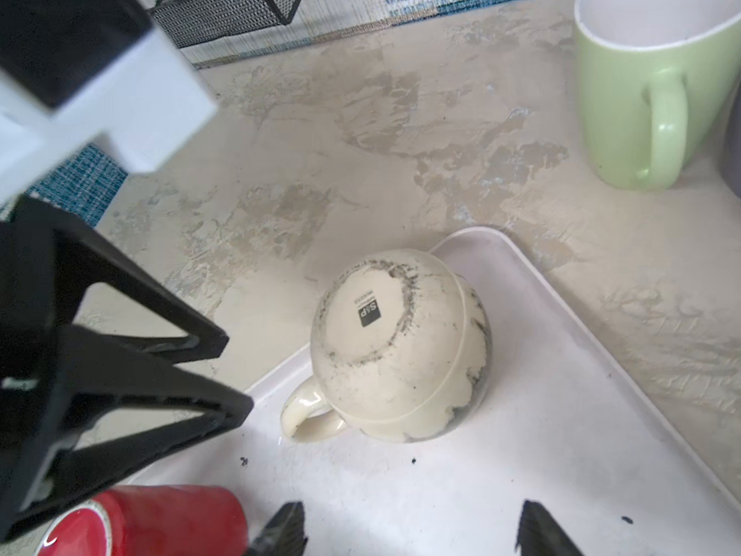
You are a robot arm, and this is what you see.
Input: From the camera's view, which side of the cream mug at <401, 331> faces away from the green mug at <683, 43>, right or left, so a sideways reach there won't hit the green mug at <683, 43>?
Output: Left
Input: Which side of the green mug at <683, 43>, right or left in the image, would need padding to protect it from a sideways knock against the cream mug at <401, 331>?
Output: Left
